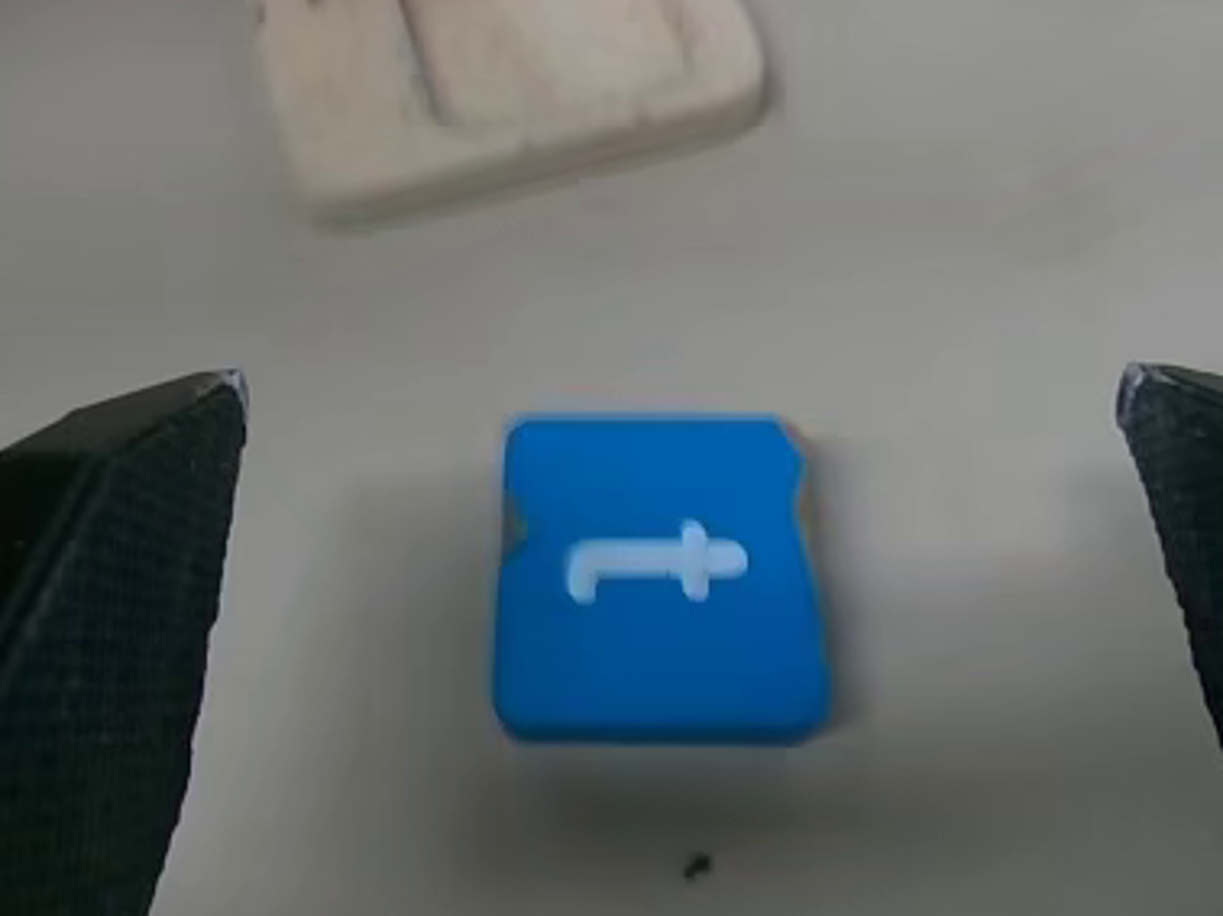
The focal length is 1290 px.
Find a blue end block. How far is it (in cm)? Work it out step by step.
Position in the image: (655, 619)
Opposite edges: (660, 419), (660, 742)
Apparent span = 742 − 419 = 323 px
Physical span ≈ 2.8 cm
Distance from the camera = focal length × physical span ÷ apparent span = 1290 × 2.8 ÷ 323 = 11.2 cm
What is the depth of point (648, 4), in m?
0.162
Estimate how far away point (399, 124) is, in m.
0.150
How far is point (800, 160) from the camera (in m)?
0.148
